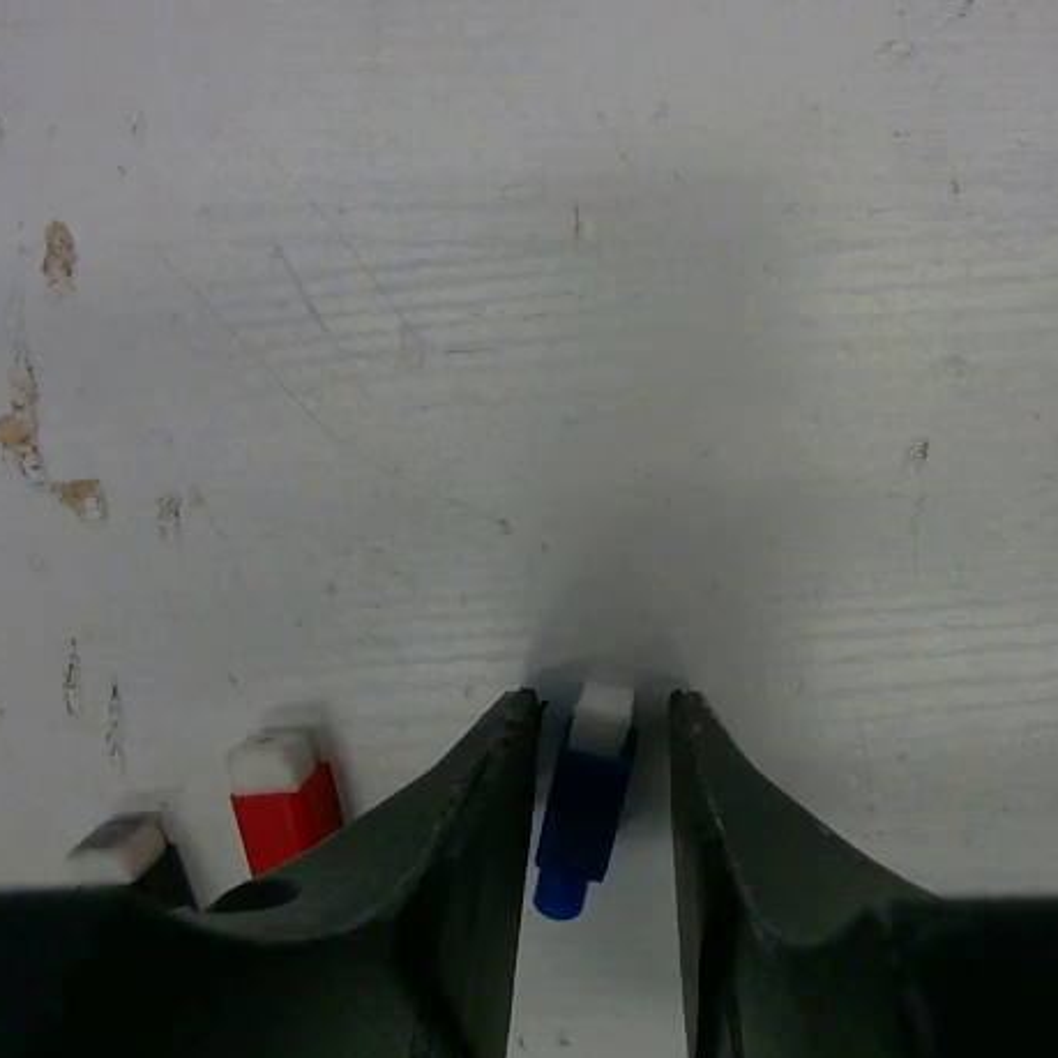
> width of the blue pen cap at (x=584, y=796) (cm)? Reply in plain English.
To fit around the blue pen cap at (x=584, y=796), the fingers should spread 1.2 cm.
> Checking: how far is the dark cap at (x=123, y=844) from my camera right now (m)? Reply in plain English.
Seen from the camera, the dark cap at (x=123, y=844) lies at a depth of 0.152 m.
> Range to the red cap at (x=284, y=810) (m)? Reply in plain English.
The red cap at (x=284, y=810) lies at roughly 0.147 m from the camera.
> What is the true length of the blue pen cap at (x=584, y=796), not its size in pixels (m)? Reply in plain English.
The object referred to as the blue pen cap at (x=584, y=796) is roughly 0.040 m long.
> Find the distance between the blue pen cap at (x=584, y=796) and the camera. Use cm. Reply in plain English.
Relative to the camera, the blue pen cap at (x=584, y=796) sits at a depth of 14.2 cm.
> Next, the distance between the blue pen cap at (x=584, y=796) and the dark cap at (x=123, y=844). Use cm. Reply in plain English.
The blue pen cap at (x=584, y=796) and the dark cap at (x=123, y=844) sit about 8.1 cm from each other.
